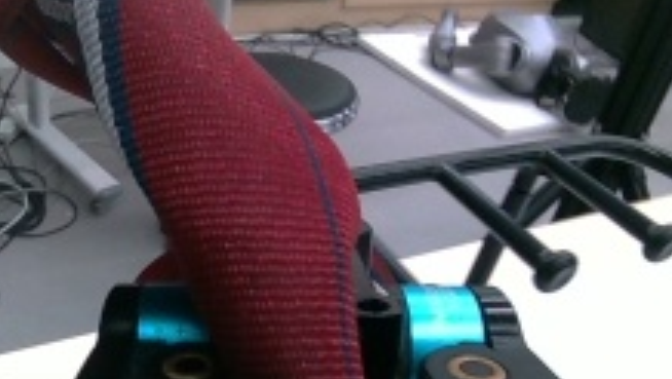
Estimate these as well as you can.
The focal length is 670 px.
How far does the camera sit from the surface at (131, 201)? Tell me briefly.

The depth is 163 centimetres.

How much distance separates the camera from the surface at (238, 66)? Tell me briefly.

I'd say 8 centimetres.

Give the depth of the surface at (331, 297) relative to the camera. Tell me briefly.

Estimated at 7 centimetres.

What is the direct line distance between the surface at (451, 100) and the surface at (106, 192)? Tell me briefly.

My estimate is 136 centimetres.

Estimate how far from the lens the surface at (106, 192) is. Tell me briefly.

The surface at (106, 192) sits about 156 centimetres away.

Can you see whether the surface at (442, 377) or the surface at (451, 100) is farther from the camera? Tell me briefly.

I'd go with the surface at (451, 100).

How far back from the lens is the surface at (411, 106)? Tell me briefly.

Its depth is about 244 centimetres.

